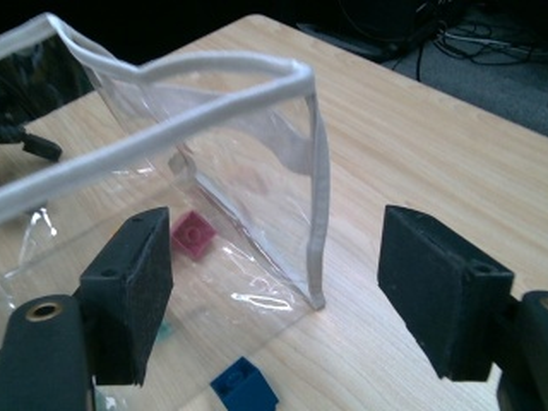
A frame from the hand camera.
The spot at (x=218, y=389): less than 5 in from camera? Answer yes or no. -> No.
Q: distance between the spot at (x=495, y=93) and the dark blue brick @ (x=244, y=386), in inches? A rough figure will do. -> Around 65 in.
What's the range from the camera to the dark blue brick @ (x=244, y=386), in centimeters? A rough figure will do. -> The dark blue brick @ (x=244, y=386) sits about 24 cm away.
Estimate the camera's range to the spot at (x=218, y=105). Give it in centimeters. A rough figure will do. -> 15 cm from the camera.
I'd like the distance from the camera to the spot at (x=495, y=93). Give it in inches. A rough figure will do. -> Close to 60 in.
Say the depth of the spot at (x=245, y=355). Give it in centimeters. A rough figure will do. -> About 29 cm from the camera.
